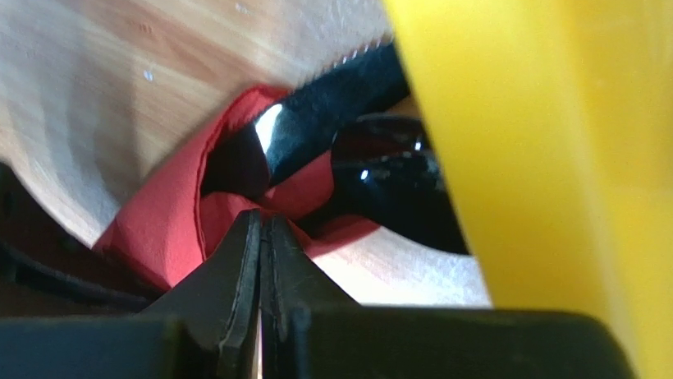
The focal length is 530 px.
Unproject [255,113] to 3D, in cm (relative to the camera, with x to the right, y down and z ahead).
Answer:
(-2.1, -1.9, 13.4)

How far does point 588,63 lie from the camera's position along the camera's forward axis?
0.09 meters

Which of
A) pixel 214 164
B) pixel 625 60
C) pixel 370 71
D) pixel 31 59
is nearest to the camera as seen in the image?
pixel 625 60

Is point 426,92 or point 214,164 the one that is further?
point 214,164

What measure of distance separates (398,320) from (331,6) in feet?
0.29

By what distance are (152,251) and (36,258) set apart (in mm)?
37

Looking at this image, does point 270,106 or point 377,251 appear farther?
point 377,251

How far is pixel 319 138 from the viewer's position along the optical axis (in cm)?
12.8

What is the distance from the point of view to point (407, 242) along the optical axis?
144 millimetres

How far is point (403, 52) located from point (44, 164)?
18.0cm

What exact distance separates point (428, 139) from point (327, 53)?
0.03 meters

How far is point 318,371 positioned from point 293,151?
10.2 centimetres

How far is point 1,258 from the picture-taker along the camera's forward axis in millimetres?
130

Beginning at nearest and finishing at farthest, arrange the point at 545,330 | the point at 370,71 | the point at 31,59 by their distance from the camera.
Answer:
the point at 545,330 → the point at 370,71 → the point at 31,59

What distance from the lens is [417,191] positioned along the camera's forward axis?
0.12 metres

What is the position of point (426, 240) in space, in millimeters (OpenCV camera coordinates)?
(20, 12, 129)

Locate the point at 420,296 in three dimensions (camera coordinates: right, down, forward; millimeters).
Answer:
(23, 30, 154)

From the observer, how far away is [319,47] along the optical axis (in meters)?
0.12

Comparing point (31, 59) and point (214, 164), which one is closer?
point (214, 164)

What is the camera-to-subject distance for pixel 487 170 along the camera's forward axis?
0.345 feet

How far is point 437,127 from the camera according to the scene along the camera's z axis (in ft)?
0.34

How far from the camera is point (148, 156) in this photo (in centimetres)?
17.5
